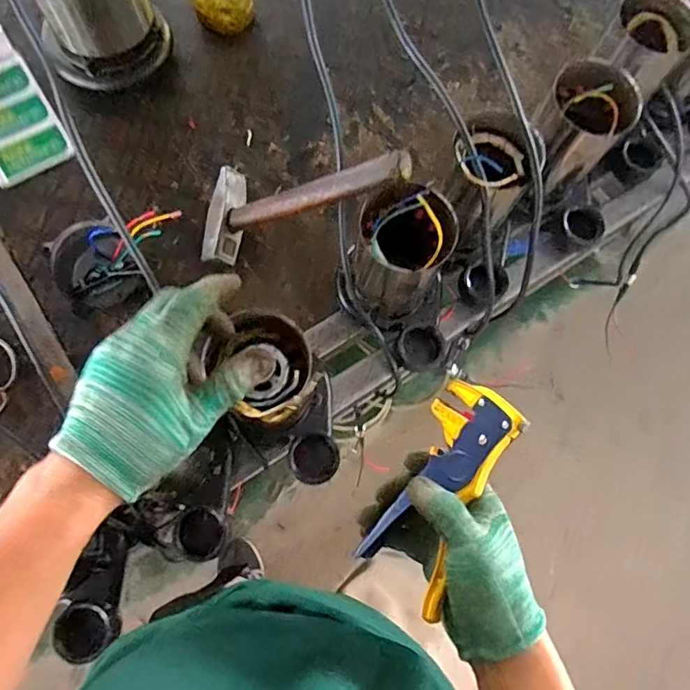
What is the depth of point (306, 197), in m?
0.55
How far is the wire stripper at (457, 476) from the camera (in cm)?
41.4
